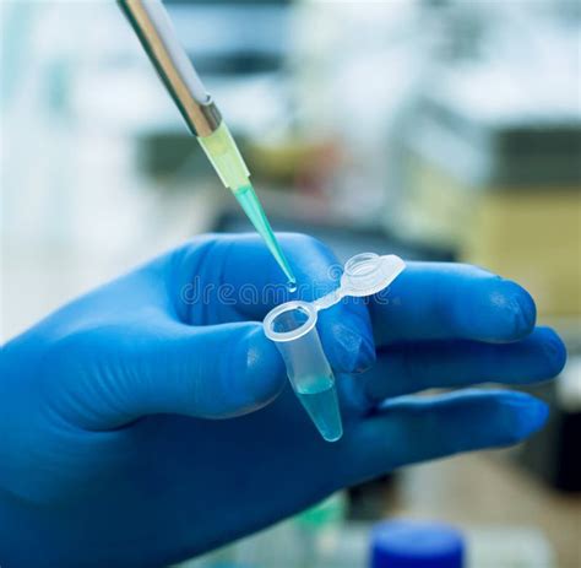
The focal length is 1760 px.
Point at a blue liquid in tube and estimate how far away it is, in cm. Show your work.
Pixel: (322, 406)
Endpoints: (311, 379), (335, 441)
Size in pixels = sqrt((335 - 311)**2 + (441 - 379)**2) = 66 px
True size ~ 1.8 cm
Depth = focal length * true size / size in pixels = 1760 * 1.8 / 66 = 48.0 cm
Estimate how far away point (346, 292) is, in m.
0.47
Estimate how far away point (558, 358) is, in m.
0.51
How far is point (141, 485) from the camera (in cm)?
51.9
